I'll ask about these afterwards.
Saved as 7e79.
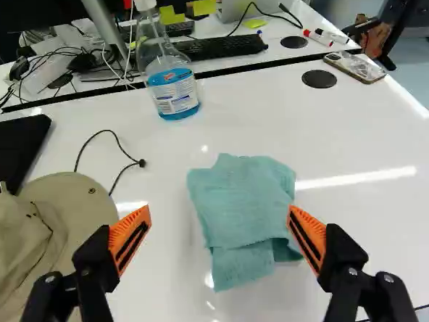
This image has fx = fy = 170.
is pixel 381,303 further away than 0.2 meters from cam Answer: Nope
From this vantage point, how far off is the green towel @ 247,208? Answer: The green towel @ 247,208 appears at a camera distance of 0.223 meters.
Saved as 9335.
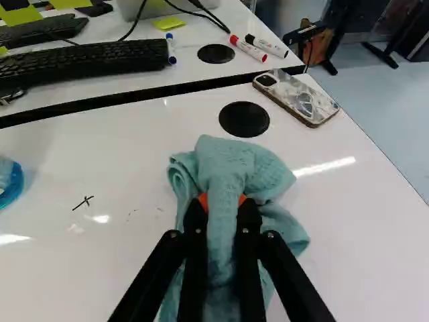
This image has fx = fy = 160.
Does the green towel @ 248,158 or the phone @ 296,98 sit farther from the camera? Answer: Of the green towel @ 248,158 and the phone @ 296,98, the more distant from the viewpoint is the phone.
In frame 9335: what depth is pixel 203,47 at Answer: The estimated depth of pixel 203,47 from the camera is 0.398 meters.
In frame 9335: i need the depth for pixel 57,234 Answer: Looking through the camera, pixel 57,234 is about 0.184 meters away.
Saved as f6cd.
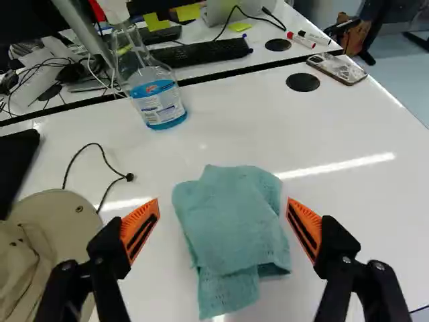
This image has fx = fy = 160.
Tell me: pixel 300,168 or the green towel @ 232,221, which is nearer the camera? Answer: Comparing pixel 300,168 with the green towel @ 232,221, the nearer to the camera is the green towel @ 232,221.
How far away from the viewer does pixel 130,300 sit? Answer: The camera is separated from pixel 130,300 by 0.227 meters.
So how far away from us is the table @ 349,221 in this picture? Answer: Relative to the camera, the table @ 349,221 sits at a depth of 0.261 meters.
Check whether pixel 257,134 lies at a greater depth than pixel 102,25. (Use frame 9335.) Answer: Nope
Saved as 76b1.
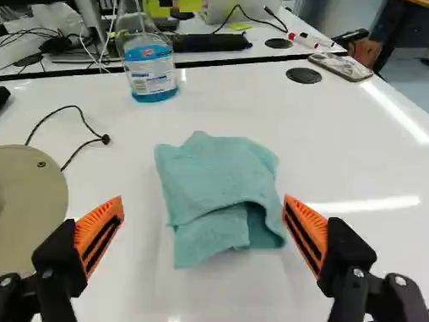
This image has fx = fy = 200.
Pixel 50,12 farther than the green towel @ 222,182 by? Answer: Along the optical axis, pixel 50,12 is offset behind the green towel @ 222,182 by 0.345 meters.
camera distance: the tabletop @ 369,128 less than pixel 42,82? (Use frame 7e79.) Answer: Yep
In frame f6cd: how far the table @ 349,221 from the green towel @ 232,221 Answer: The Euclidean distance from the table @ 349,221 to the green towel @ 232,221 measures 0.204 meters.
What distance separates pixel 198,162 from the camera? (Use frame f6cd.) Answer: The scene depth at pixel 198,162 is 0.347 meters.
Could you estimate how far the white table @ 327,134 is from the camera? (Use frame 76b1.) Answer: The white table @ 327,134 sits 0.395 meters from the camera.
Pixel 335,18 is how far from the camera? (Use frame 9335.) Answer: The camera is separated from pixel 335,18 by 1.550 meters.
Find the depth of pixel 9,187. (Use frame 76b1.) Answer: Pixel 9,187 is at a depth of 0.270 meters.
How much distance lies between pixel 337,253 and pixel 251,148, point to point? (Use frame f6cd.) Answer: The Euclidean distance from pixel 337,253 to pixel 251,148 measures 0.270 meters.
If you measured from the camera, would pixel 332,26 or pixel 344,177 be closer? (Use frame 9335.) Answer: Looking at pixel 332,26 and pixel 344,177, the camera sits closer to pixel 344,177.
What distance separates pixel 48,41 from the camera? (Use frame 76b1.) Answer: Along the camera's viewing axis, pixel 48,41 is 0.570 meters out.
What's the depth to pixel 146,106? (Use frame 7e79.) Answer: Pixel 146,106 is at a depth of 0.487 meters.
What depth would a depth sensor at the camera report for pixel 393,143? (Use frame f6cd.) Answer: The distance from the camera to pixel 393,143 is 0.327 meters.
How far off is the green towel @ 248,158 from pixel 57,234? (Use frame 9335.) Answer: As the crow flies, pixel 57,234 to the green towel @ 248,158 is 0.238 meters.
